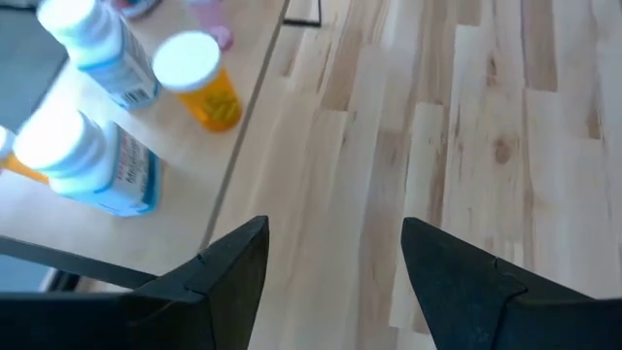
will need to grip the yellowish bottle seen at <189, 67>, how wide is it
Around 3.8 centimeters.

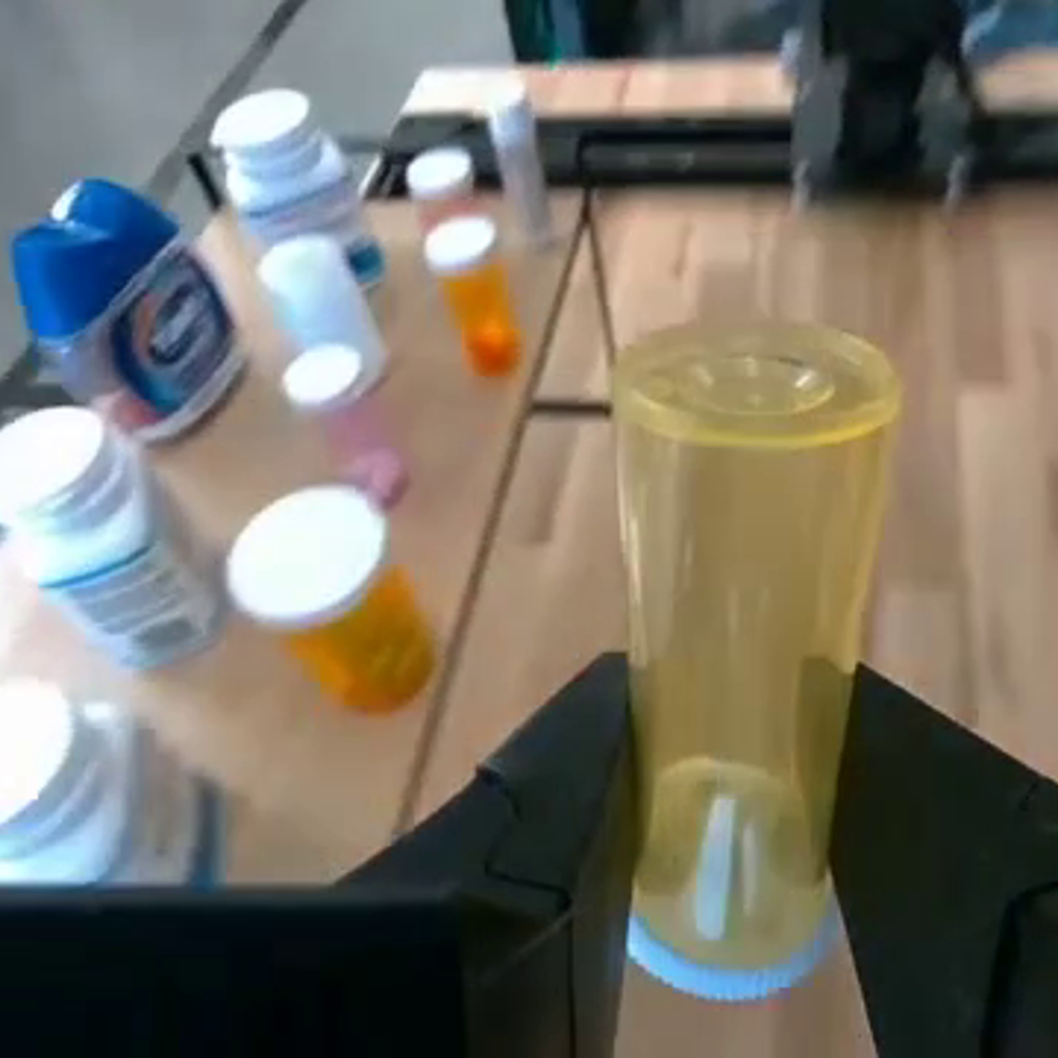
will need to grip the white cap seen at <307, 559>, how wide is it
Around 4.7 centimeters.

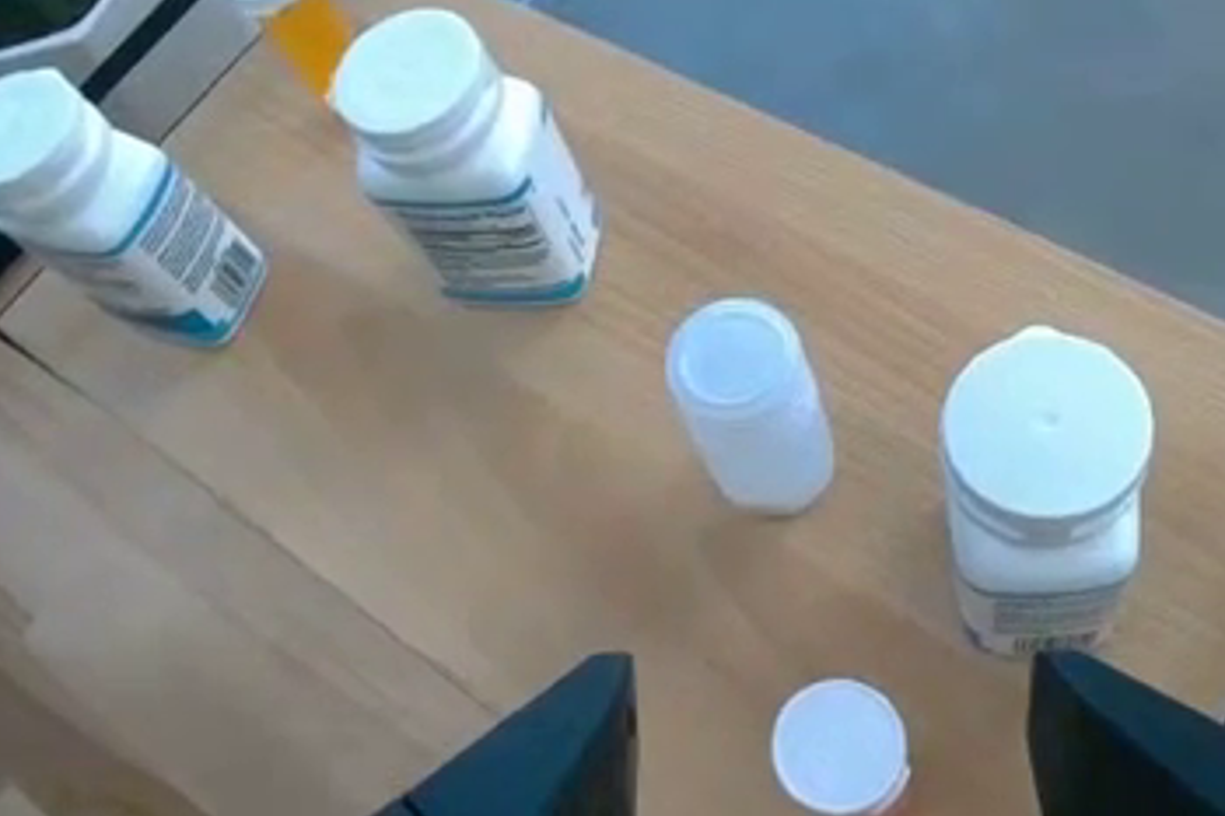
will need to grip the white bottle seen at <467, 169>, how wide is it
Around 5.1 centimeters.

